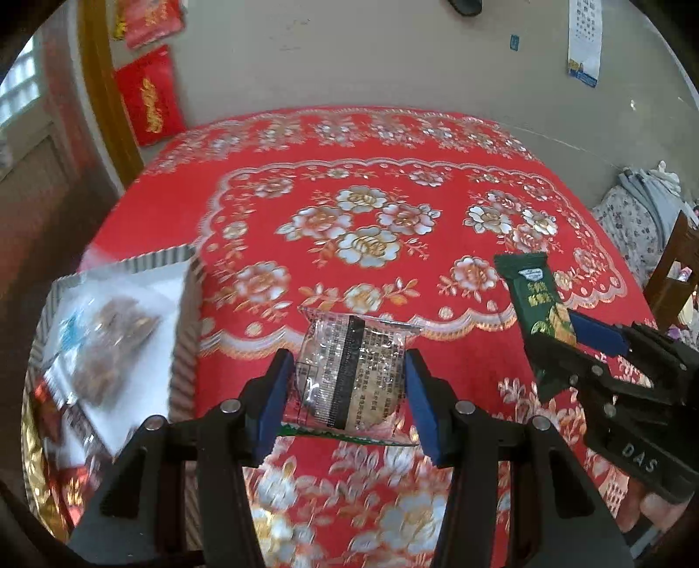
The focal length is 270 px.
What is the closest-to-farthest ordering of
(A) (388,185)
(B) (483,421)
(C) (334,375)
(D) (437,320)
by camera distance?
(B) (483,421), (C) (334,375), (D) (437,320), (A) (388,185)

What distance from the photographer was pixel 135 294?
0.18 metres

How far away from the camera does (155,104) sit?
16.31 inches

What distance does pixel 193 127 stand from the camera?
1.620ft

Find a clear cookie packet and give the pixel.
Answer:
(350, 372)

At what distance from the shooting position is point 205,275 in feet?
0.72

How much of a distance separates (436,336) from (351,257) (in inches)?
4.00

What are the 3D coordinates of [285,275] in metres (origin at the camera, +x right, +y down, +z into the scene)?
(-0.052, -0.011, 0.227)

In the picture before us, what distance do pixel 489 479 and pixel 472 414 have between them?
0.086 feet

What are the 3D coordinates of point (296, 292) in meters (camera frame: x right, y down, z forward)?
(-0.041, 0.003, 0.217)

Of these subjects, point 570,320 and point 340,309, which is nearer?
point 570,320

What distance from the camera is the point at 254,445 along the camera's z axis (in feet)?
0.21

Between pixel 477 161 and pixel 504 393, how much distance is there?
37.5 cm

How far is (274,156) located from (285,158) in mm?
22

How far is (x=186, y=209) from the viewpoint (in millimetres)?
287

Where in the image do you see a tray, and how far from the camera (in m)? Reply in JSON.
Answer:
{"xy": [184, 350], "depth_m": 0.159}

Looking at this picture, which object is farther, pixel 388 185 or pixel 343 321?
pixel 388 185

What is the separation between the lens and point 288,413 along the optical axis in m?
0.10

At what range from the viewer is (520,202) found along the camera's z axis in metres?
0.31
